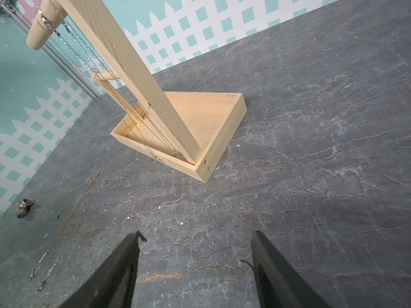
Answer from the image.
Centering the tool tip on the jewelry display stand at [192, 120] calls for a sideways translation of 0.008 m to the left.
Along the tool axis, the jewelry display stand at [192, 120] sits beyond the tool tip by 0.302 m.
